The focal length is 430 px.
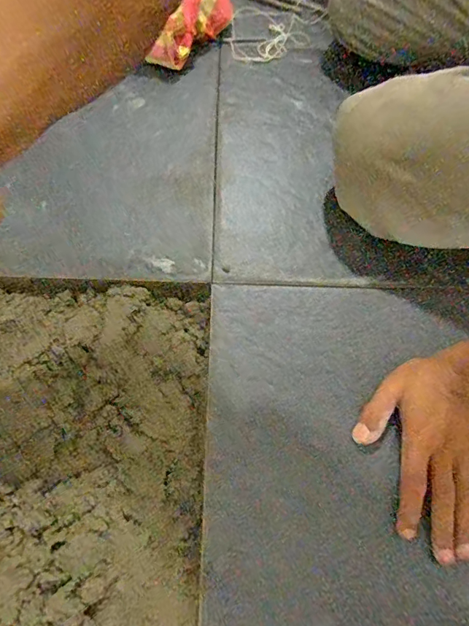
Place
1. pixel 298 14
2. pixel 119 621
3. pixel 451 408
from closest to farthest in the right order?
pixel 119 621 → pixel 451 408 → pixel 298 14

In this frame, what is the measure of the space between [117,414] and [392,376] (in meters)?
0.28

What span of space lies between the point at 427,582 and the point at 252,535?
0.16 metres

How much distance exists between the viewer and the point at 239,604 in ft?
1.25

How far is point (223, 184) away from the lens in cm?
54.3

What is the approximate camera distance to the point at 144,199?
1.717 feet

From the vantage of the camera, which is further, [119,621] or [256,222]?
[256,222]

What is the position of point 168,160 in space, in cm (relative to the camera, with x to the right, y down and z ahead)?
(-8.4, -19.6, 54.8)

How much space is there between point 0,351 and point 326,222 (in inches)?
15.58

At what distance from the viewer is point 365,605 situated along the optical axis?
37.6 centimetres

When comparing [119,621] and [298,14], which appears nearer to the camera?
[119,621]

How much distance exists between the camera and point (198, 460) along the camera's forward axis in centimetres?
42.8

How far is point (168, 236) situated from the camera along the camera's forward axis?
50.6 centimetres

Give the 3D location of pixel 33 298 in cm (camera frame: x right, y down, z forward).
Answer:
(-23.1, -1.6, 49.0)

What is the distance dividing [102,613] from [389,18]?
728 millimetres

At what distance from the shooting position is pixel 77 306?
1.604ft

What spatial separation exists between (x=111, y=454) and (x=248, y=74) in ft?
1.80

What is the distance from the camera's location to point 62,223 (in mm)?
497

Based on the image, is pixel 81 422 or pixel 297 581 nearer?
pixel 297 581

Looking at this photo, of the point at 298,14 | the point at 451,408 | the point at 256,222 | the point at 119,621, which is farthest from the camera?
the point at 298,14

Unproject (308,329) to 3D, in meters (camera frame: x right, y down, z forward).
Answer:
(0.082, 0.018, 0.475)

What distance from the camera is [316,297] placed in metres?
0.49

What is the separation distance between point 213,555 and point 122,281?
29.8cm
